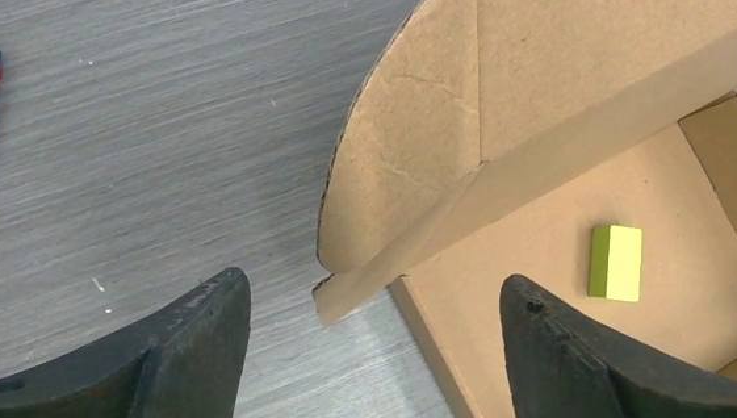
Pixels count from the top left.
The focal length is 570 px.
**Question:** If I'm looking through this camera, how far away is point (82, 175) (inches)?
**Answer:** About 14.4 inches

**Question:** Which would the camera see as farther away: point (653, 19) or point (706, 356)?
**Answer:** Point (706, 356)

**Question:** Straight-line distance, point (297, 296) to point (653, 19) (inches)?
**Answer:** About 11.2 inches

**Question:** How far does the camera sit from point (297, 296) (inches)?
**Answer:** About 14.8 inches

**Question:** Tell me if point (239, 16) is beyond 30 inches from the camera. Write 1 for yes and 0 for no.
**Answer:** 0

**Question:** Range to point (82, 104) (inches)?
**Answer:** About 14.6 inches

